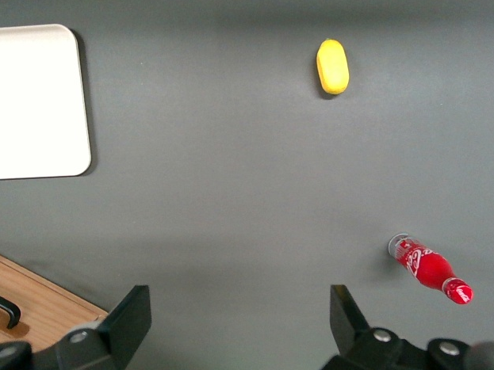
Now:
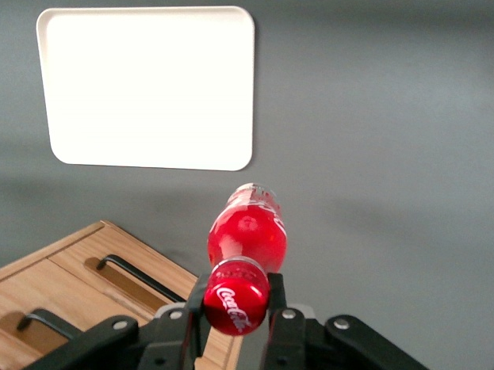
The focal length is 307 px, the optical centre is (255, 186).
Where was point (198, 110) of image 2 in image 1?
[33, 124]
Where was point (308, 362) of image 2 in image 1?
on the gripper
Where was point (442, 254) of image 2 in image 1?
[276, 240]
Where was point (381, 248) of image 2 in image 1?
[219, 239]
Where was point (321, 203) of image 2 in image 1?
[156, 201]
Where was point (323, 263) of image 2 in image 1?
[168, 259]
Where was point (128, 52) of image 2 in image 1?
out of view
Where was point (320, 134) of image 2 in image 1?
[144, 136]
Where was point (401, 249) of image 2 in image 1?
[237, 238]
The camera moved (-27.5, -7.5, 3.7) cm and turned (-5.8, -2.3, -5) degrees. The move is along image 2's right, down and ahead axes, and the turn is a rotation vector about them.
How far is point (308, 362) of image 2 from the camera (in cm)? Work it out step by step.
Match in image 1: it moves with the camera, so can't triangulate
Depth ~ 9.2 cm
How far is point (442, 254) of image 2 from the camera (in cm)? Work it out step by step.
Match in image 1: (276, 240)
Lens distortion: small
With the camera's turn undone = (276, 240) rotated by (5.8, 2.3, 5) degrees = (285, 211)
Parallax in x = 285 - 442 = -157 px
Pixels from centre = 285 - 255 = 30 px
Depth = (focal length * move right - pixels from centre * move ahead) / parallax = (307 * (-27.5) - 30 * 3.7) / (-157) = (-8442.5 - 111) / (-157) = -8553.5 / (-157) = 54.5 cm
